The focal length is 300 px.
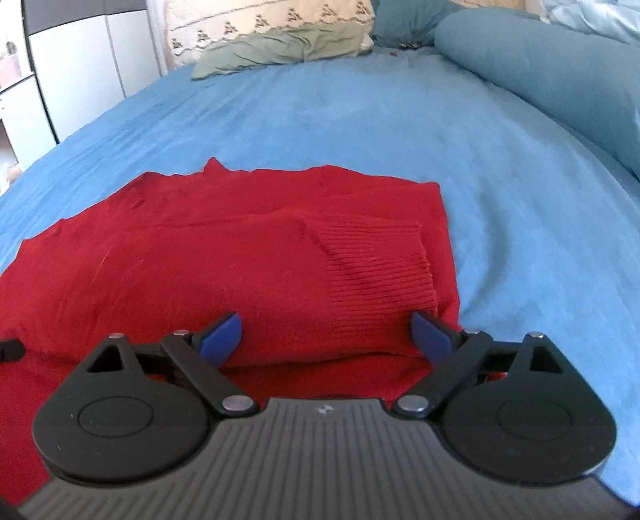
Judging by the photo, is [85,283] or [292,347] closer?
[292,347]

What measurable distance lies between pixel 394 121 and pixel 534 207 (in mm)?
225

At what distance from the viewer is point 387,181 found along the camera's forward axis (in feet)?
0.730

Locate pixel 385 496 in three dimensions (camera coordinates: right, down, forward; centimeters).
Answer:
(1.0, 3.8, 3.4)

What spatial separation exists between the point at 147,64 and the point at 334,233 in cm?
169.6

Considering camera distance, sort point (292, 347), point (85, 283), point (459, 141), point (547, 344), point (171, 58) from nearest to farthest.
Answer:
1. point (547, 344)
2. point (292, 347)
3. point (85, 283)
4. point (459, 141)
5. point (171, 58)

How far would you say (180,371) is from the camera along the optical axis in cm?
7.1

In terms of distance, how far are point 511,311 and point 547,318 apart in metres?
0.022

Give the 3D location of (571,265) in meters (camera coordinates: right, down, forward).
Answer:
(0.158, 0.007, 0.141)

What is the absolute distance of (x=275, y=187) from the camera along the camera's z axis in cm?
23.6

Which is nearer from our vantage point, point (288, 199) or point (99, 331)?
point (99, 331)

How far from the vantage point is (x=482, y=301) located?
13.5cm

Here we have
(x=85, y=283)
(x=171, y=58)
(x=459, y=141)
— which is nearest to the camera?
(x=85, y=283)

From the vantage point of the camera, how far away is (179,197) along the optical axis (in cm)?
22.4

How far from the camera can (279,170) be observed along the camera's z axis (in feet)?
0.849

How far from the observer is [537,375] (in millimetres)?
57

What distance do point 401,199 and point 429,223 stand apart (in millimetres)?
28

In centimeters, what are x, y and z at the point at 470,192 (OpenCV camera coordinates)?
(11.5, -4.9, 21.0)

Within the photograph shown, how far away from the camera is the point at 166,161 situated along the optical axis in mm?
333

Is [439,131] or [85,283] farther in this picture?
[439,131]

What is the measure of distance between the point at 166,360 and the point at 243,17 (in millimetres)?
1478

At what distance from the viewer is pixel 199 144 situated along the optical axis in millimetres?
363

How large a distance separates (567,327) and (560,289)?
2.7 cm
